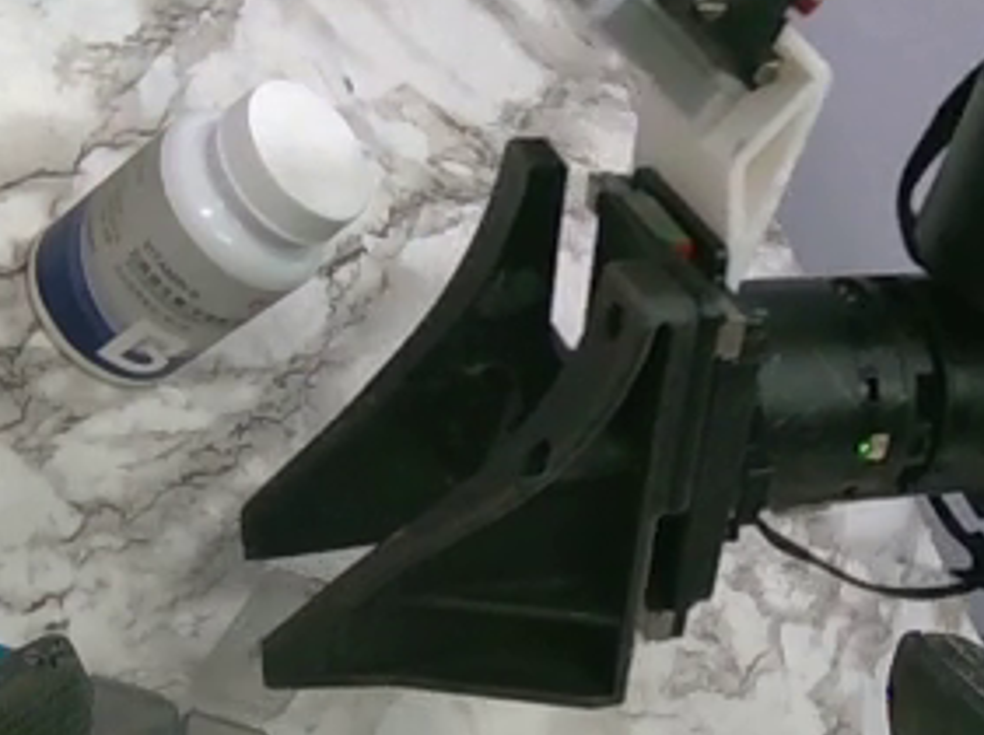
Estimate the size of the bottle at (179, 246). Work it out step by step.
Actual size ≈ 9.4 cm
Opposite edges: (54, 340), (345, 122)
Apparent size = √((345 - 54)² + (340 - 122)²) = 364 px
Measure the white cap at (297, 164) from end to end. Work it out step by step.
Actual size ≈ 3.7 cm
Opposite edges: (247, 94), (341, 225)
Apparent size = √((341 - 247)² + (225 - 94)²) = 161 px
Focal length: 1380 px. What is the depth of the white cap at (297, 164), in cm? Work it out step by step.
Depth = focal length · actual size / apparent size = 1380 · 3.7 / 161 = 31.7 cm
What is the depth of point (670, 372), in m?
0.266
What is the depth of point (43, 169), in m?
0.379
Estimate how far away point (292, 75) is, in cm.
48.5
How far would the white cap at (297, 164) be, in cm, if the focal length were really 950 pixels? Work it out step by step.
Depth = focal length · actual size / apparent size = 950 · 3.7 / 161 = 21.8 cm
